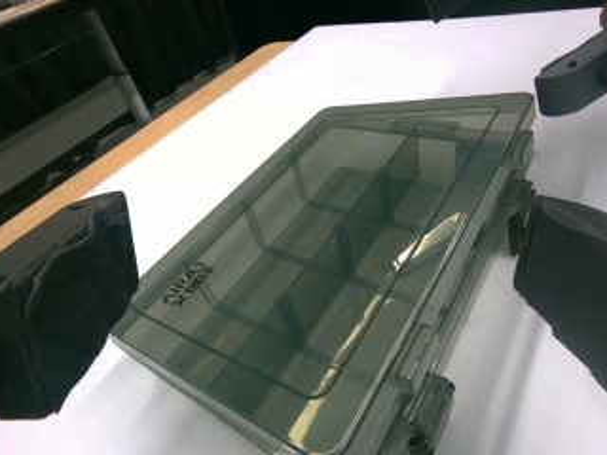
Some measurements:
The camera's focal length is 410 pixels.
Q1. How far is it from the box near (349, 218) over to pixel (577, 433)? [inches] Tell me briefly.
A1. The vector from the box near (349, 218) to pixel (577, 433) has a length of 5.0 in.

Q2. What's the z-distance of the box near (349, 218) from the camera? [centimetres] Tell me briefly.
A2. In this image, the depth of the box near (349, 218) is roughly 21.1 cm.

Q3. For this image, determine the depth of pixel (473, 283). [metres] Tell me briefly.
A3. From the viewpoint of this photo, pixel (473, 283) is 0.173 m away.

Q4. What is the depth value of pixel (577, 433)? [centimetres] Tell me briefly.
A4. Looking through the camera, pixel (577, 433) is about 15.1 cm away.

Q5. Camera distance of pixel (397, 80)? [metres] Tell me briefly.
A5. Relative to the camera, pixel (397, 80) sits at a depth of 0.405 m.

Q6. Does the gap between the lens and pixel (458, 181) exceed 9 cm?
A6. yes

